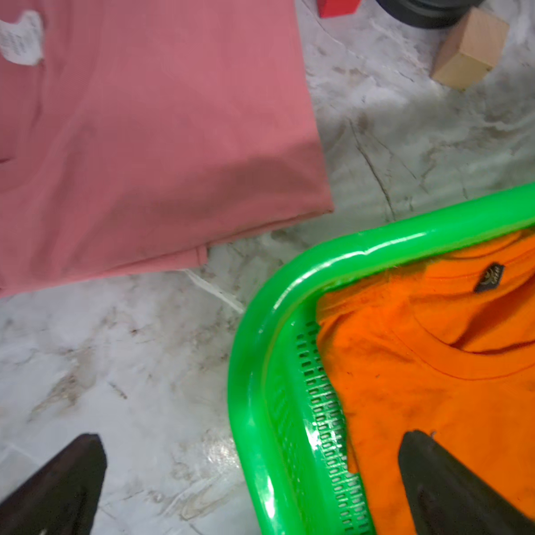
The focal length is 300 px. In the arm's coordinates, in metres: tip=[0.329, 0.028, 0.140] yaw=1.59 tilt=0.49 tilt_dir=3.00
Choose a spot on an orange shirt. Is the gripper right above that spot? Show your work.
Orange shirt: at (503, 370)
Going straight down, the gripper lands at: (250, 407)
Offset right in the image ≈ 0.176 m
Offset up in the image ≈ -0.008 m, ignoring height (the point only appears above the landing spot because of the viewpoint)
Image right, in the arm's axes = (cos(yaw), sin(yaw)) = (cos(1.59), sin(1.59)) = (-0.019, 1.000)
Image up, in the arm's axes = (-sin(yaw), cos(yaw)) = (-1.000, -0.019)
Move = offset right * image right + offset up * image up = 0.176 * (-0.019, 1.000) + (-0.008) * (-1.000, -0.019) = (0.005, 0.176) m
Target = tip + move = (0.329, 0.028) + (0.005, 0.176) = (0.334, 0.204) m
Length of the move = sqrt(0.005^2 + 0.176^2) = 0.176 m
Lined up (within 0.02 m)? 0.176 >= 0.02, so no
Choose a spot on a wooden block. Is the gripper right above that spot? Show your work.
Wooden block: at (472, 49)
Going straight down, the gripper lands at: (250, 407)
Offset right in the image ≈ 0.154 m
Offset up in the image ≈ 0.194 m
Image right, in the arm's axes = (cos(yaw), sin(yaw)) = (cos(1.59), sin(1.59)) = (-0.019, 1.000)
Image up, in the arm's axes = (-sin(yaw), cos(yaw)) = (-1.000, -0.019)
Move = offset right * image right + offset up * image up = 0.154 * (-0.019, 1.000) + 0.194 * (-1.000, -0.019) = (-0.197, 0.150) m
Target = tip + move = (0.329, 0.028) + (-0.197, 0.150) = (0.132, 0.178) m
Length of the move = sqrt((-0.197)^2 + 0.150^2) = 0.248 m
Lined up (within 0.02 m)? 0.248 >= 0.02, so no
